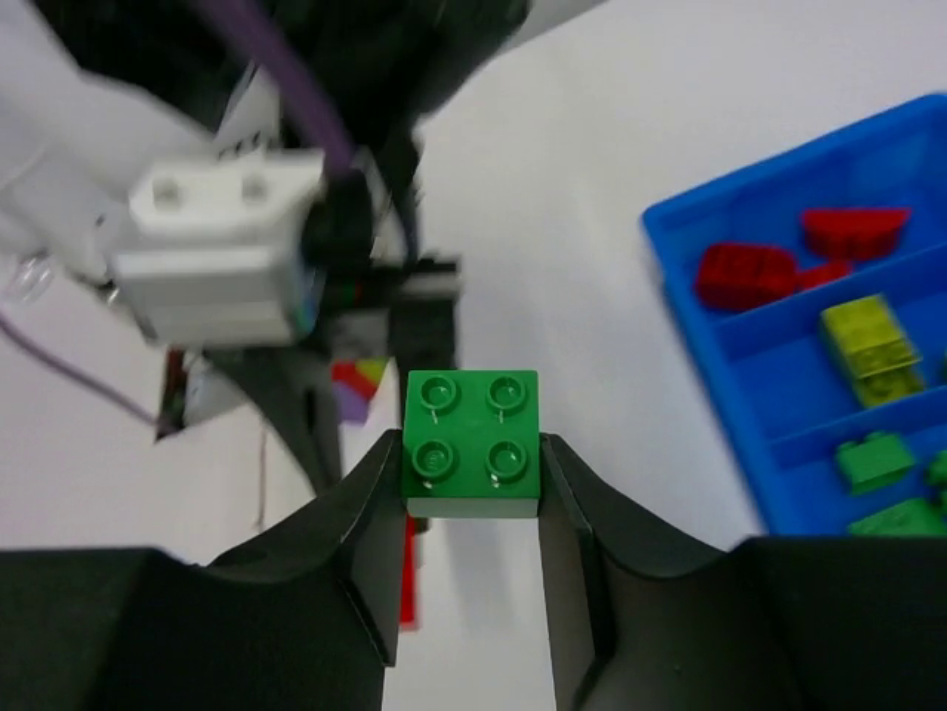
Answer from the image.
> Dragging the bright-blue compartmented plastic tray at (787, 406) to the right in the image: toward the centre or away from the centre?
away from the centre
> On a mirror-reversed display of this view, which side of the red studded plastic brick at (863, 233) would the green lego at (471, 421) show up on, right or left?
right
> Suppose a bug flipped the camera feed horizontally. Would the green lego at (471, 421) then show up to the right or left of the red studded plastic brick at (863, 233)?
right
